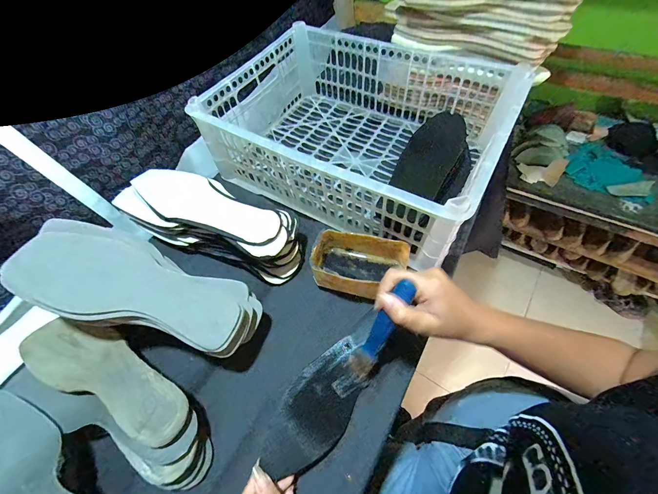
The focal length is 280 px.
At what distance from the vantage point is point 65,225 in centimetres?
31.9

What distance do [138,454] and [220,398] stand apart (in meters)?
0.088

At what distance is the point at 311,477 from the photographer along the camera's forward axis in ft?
1.003

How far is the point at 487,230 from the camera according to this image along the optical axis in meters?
1.136

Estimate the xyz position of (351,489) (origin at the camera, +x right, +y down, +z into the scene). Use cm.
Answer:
(2.4, 26.1, 30.1)

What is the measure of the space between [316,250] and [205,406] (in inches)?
9.31

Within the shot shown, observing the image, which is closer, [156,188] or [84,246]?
[84,246]

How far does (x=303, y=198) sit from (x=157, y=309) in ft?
0.856

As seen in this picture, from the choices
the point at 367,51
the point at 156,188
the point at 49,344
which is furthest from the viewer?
the point at 367,51

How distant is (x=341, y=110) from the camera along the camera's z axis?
61.2 centimetres

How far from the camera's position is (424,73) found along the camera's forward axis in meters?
0.488

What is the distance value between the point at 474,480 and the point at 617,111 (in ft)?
3.410

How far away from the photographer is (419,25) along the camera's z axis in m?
0.465

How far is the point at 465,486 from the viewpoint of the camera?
26.6 centimetres

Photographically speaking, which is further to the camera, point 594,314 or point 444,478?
point 594,314

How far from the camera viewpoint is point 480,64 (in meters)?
0.441

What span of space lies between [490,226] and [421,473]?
96.3cm

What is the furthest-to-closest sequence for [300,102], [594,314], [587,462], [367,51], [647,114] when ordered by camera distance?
[594,314]
[647,114]
[300,102]
[367,51]
[587,462]

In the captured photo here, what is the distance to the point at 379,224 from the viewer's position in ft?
1.314

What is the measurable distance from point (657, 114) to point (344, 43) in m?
0.876

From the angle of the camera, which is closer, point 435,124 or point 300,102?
point 435,124

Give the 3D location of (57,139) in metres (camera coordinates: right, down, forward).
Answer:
(-0.431, -0.170, 0.445)

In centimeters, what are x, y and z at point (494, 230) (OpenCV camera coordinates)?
(65.5, -6.5, 111.2)
